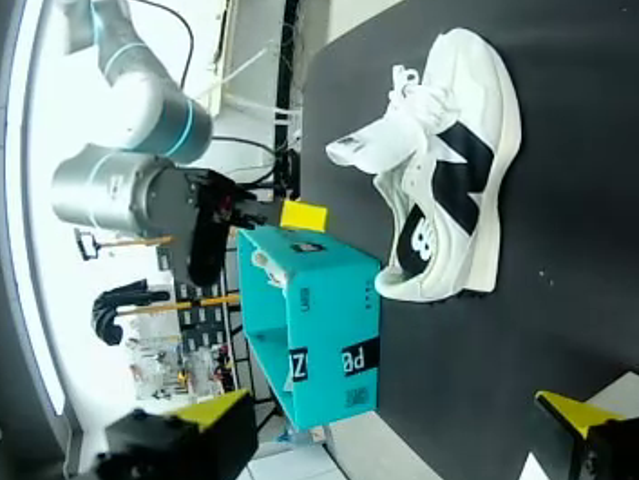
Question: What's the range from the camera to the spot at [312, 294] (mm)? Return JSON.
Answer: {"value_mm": 553}

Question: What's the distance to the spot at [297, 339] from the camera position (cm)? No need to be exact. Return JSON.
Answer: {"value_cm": 56}

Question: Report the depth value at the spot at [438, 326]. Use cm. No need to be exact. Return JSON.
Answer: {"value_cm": 47}

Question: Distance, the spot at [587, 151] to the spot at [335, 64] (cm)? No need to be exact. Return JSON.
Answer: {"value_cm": 56}

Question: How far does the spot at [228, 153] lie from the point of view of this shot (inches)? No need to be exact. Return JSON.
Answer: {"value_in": 128}

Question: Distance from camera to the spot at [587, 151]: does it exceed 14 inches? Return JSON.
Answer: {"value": false}

